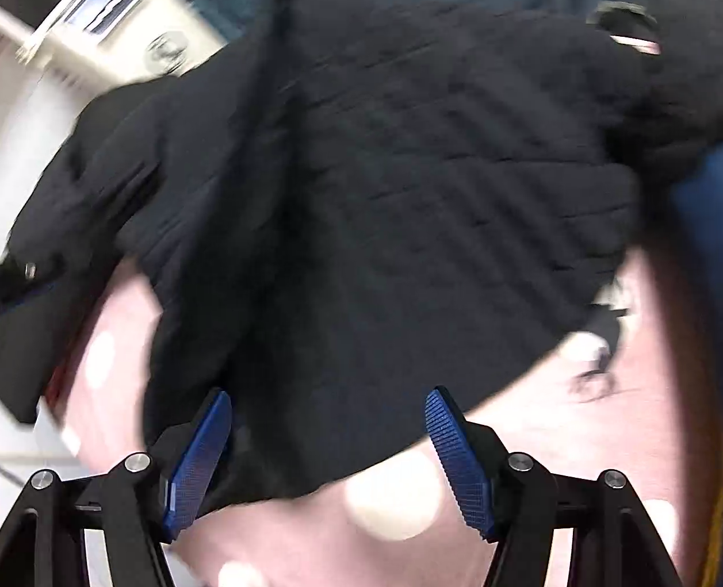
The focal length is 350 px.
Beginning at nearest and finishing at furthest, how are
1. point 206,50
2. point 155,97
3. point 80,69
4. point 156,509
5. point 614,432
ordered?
point 156,509, point 614,432, point 155,97, point 80,69, point 206,50

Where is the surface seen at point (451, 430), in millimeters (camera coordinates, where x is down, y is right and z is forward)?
(38, 26, 91)

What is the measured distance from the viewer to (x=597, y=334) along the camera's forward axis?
202 mm

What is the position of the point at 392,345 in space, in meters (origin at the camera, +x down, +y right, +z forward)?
(0.035, 0.021, 0.237)

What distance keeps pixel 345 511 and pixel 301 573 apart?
0.083 metres

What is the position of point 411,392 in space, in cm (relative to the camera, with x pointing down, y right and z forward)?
(6.7, 3.5, 23.0)

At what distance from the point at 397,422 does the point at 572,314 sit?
14.0 cm

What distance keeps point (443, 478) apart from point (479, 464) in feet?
0.534

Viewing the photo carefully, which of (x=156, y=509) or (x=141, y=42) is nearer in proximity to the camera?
(x=156, y=509)

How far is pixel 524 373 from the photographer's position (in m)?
0.213

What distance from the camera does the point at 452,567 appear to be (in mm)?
185

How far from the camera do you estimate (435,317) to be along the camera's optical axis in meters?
0.229

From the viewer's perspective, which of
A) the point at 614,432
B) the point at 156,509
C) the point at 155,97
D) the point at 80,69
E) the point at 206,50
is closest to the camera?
the point at 156,509

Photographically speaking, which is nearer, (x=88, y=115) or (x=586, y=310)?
(x=586, y=310)

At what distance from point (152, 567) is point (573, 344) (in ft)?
0.815

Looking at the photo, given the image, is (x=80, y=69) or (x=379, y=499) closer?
(x=379, y=499)

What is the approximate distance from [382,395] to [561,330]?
0.131 meters

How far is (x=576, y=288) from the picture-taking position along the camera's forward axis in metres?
0.198

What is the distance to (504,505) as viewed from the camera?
0.062 m

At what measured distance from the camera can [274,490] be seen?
0.238 metres

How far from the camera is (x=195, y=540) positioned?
0.256 metres

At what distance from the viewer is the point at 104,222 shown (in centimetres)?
33.1

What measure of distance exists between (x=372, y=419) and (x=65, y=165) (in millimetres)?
543
